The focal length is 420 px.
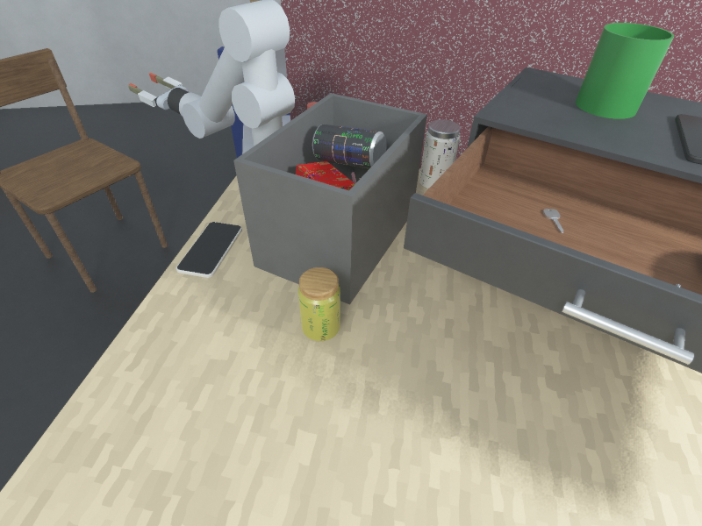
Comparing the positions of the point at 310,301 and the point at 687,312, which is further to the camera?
the point at 310,301

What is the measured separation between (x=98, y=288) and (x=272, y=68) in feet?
5.093

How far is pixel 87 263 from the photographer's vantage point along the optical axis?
202.5 centimetres

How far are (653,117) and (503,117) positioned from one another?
228mm

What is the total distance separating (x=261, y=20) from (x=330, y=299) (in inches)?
20.33

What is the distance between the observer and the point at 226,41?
0.778 metres

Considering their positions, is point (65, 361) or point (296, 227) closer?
point (296, 227)

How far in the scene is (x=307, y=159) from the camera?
0.813 m

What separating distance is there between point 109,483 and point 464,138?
1.227 m

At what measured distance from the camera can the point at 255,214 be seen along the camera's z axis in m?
0.688

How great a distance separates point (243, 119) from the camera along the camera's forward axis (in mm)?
872

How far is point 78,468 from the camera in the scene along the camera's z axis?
0.517 metres

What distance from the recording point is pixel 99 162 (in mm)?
1822

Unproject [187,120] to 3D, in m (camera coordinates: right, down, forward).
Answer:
(-0.413, -0.360, 1.065)

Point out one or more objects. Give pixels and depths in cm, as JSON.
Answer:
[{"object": "key", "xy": [554, 216], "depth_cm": 58.6}, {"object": "jar", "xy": [439, 150], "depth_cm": 90.6}, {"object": "mug", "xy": [622, 69], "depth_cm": 58.3}]

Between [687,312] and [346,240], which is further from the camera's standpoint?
[346,240]

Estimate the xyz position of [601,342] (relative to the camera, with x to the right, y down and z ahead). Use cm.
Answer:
(39.8, 12.6, 67.2)

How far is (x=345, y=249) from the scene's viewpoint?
0.640m
